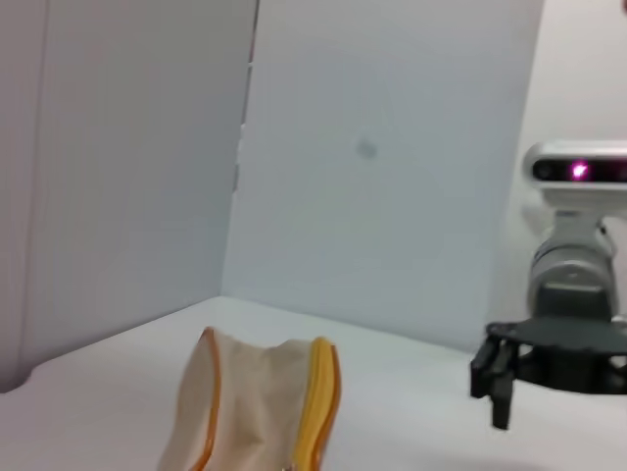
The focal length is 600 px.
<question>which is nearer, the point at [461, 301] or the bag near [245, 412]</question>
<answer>It looks like the bag near [245, 412] is nearer.</answer>
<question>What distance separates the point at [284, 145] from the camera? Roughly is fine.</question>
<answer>The camera is 919 mm from the point at [284, 145].</answer>
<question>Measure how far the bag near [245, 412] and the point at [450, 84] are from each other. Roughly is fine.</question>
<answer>About 644 mm.</answer>
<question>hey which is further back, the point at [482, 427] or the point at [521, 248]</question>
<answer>The point at [521, 248], it's more distant.</answer>
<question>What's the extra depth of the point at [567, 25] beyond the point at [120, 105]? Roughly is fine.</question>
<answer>155 mm behind.</answer>
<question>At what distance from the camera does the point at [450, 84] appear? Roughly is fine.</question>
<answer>Looks like 833 mm.</answer>
